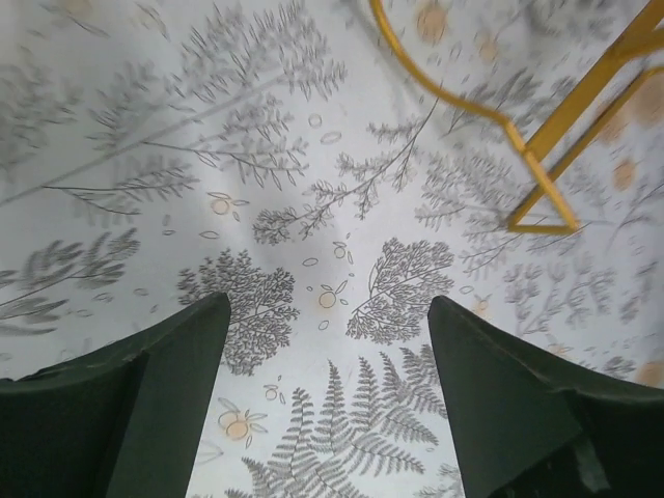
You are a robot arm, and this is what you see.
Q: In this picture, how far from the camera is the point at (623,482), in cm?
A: About 5.6 cm.
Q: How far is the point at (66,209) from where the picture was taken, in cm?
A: Somewhere near 16.9 cm.
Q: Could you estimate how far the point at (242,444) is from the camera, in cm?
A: The point at (242,444) sits about 20.9 cm away.
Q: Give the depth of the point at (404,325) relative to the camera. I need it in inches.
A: Depth: 9.1 in.
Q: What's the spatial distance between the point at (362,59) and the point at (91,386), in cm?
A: Around 18.8 cm.
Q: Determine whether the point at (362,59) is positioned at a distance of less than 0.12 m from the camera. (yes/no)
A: no
